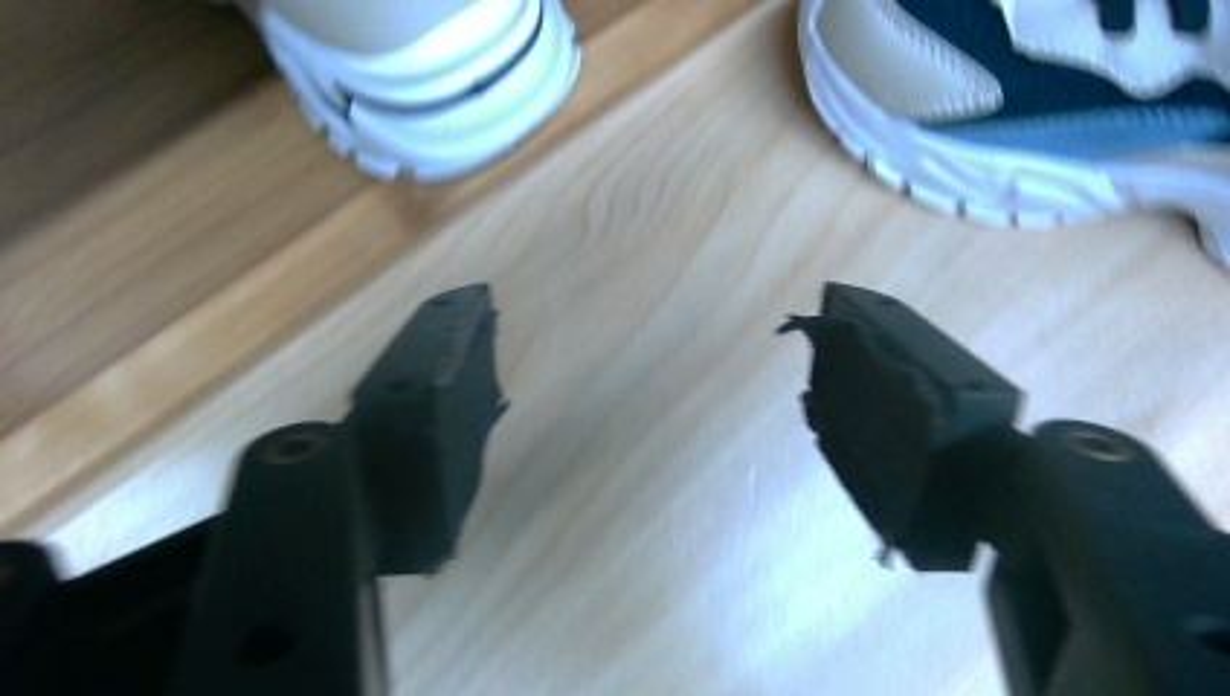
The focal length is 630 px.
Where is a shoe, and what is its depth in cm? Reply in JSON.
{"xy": [427, 79], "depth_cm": 16.2}
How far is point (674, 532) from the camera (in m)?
0.179
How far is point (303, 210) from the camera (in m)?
0.195
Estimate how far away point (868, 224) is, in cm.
20.2
